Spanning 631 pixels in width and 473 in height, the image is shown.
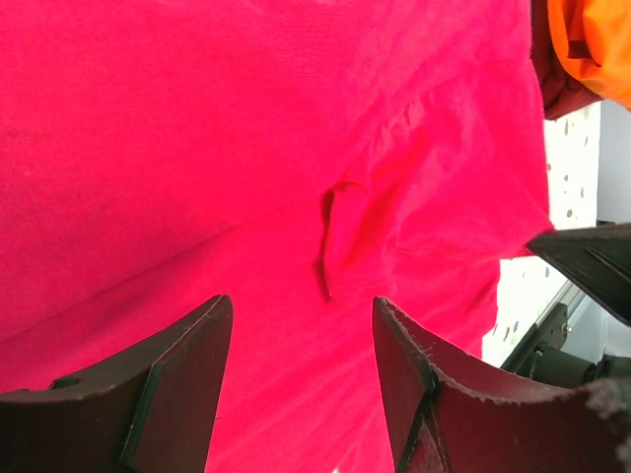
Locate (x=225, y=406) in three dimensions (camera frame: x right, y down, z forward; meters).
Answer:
(-0.054, 0.093, 0.213)

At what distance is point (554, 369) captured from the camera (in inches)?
18.03

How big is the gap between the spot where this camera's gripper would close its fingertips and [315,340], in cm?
10.7

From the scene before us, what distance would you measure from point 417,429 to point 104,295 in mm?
140

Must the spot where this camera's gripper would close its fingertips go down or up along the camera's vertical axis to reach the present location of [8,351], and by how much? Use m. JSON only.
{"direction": "down", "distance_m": 0.018}

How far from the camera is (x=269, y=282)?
0.216 meters

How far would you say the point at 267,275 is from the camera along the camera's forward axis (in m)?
0.214

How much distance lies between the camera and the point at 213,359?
0.121m

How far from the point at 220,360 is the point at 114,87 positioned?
0.370 feet

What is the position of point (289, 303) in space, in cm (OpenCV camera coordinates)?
(-1.9, 3.8, 22.8)

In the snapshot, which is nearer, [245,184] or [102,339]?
[102,339]

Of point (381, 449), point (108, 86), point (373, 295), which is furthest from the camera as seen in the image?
point (381, 449)

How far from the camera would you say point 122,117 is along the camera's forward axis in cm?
15.3

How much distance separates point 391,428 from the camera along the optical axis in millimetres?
111

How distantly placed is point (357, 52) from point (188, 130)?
111 mm

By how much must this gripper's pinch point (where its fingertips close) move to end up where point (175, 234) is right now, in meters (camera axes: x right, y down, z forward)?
(-0.059, -0.027, 0.028)

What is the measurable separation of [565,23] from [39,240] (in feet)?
1.311

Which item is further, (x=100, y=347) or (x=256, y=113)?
(x=256, y=113)

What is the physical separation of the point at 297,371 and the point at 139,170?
151mm

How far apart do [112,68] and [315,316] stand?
16.9 centimetres

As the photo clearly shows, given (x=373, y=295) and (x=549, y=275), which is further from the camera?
(x=549, y=275)

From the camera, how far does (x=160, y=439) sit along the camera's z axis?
0.081 meters

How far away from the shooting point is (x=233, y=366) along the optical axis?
211 millimetres

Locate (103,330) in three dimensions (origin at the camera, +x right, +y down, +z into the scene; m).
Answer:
(-0.095, 0.039, 0.165)

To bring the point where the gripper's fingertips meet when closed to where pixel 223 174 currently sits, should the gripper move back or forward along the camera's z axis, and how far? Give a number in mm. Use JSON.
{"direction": "forward", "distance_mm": 36}

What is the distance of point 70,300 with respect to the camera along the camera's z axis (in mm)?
155

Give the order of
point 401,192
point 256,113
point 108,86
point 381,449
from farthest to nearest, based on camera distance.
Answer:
point 381,449 > point 401,192 > point 256,113 > point 108,86
